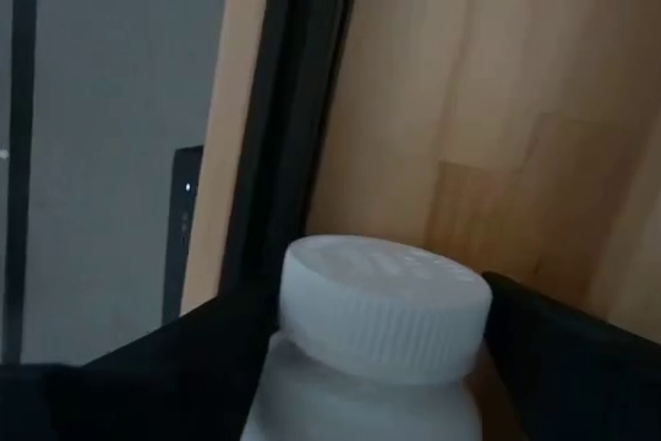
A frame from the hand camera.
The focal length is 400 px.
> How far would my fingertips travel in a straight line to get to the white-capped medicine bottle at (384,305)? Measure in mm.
39 mm
